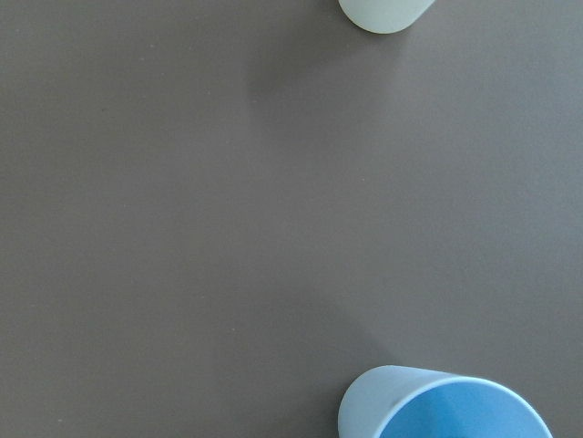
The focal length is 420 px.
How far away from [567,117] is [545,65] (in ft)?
0.124

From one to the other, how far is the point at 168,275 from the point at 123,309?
29 mm

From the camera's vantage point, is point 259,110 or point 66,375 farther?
point 259,110

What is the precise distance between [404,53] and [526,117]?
0.088 m

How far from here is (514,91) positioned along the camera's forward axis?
0.273m

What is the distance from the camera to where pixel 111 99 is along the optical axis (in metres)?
0.244

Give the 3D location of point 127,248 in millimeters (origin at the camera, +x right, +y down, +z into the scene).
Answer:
(-90, 15, 232)

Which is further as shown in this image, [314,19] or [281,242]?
[314,19]

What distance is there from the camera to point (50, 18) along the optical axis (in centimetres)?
24.8

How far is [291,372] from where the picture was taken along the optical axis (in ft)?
0.755

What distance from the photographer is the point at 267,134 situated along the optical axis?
0.822 ft

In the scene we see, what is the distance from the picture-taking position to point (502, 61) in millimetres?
275

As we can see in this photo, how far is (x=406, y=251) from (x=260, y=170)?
0.097 metres

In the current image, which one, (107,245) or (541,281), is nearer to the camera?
(107,245)

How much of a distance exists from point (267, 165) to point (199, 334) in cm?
10.2

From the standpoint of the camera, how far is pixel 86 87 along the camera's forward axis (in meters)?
0.243

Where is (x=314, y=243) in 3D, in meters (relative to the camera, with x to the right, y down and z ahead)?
(0.013, 0.012, 0.243)

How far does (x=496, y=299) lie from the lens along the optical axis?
249 millimetres

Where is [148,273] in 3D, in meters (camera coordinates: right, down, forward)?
(-0.078, 0.028, 0.231)

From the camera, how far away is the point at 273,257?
239mm

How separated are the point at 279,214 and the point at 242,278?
4.2 cm
